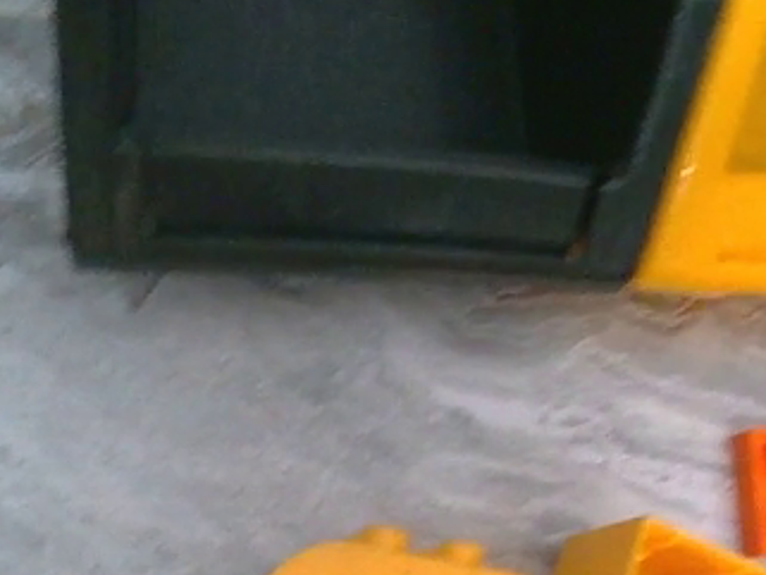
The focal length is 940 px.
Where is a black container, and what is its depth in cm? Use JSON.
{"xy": [387, 48], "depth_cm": 24.1}
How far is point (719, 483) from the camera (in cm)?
23.8
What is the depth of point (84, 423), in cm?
20.1
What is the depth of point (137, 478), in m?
0.201
